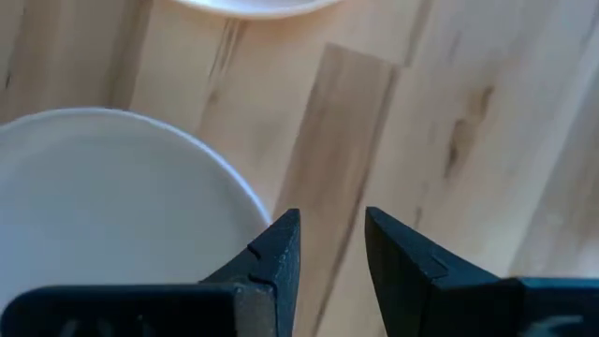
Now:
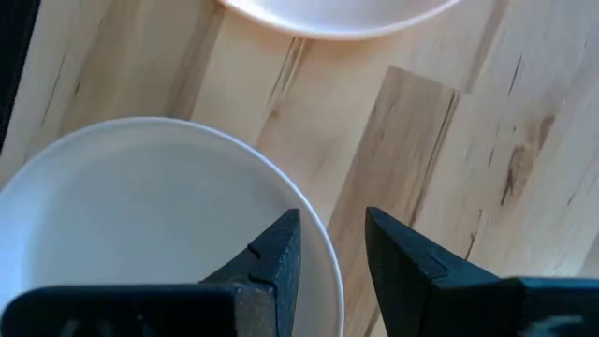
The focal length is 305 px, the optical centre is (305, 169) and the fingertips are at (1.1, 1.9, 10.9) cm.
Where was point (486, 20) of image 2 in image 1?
out of view
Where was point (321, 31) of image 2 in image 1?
[256, 9]
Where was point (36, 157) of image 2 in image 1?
out of view
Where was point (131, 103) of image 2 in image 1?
[66, 93]
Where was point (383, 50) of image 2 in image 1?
[319, 26]
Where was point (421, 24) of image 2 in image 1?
out of view
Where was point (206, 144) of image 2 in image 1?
[145, 132]
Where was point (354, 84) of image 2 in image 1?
[292, 63]
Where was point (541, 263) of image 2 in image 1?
[486, 233]
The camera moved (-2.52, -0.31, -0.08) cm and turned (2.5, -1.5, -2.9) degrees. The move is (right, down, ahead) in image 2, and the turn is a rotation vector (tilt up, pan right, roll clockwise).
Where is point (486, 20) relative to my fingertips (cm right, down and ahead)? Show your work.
Same point in image 1: out of view, so can't triangulate
Estimated depth ≈ 15.1 cm
Right of the camera ≈ 9.1 cm
Down from the camera ≈ -7.5 cm
Offset = (right, down, depth) − fingertips = (9.1, -7.5, 15.1) − (1.1, 1.9, 10.9) = (8.0, -9.4, 4.2) cm
If I closed now, would that point be between the fingertips? no
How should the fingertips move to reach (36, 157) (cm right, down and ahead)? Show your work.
Same point in image 1: out of view, so can't triangulate
Estimated depth ≈ 15.1 cm
Right of the camera ≈ -13.5 cm
Down from the camera ≈ -0.6 cm
Offset = (right, down, depth) − fingertips = (-13.5, -0.6, 15.1) − (1.1, 1.9, 10.9) = (-14.6, -2.5, 4.2) cm
If I closed now, would that point be between the fingertips? no
